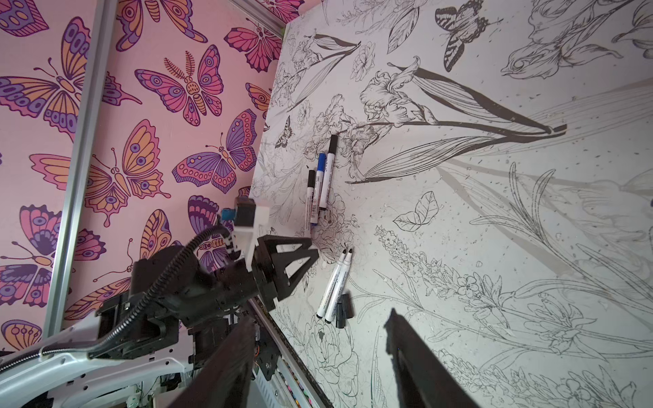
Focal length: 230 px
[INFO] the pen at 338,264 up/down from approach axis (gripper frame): Down by 180 millimeters.
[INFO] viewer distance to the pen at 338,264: 388 millimeters.
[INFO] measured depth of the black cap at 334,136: 443 millimeters.
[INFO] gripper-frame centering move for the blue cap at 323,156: Right by 11 millimeters, down by 49 millimeters.
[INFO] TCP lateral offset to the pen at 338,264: Right by 35 millimeters.
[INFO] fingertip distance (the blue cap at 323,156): 385 millimeters.
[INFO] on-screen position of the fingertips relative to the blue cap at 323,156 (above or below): Below.
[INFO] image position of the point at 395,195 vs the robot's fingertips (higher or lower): Higher.
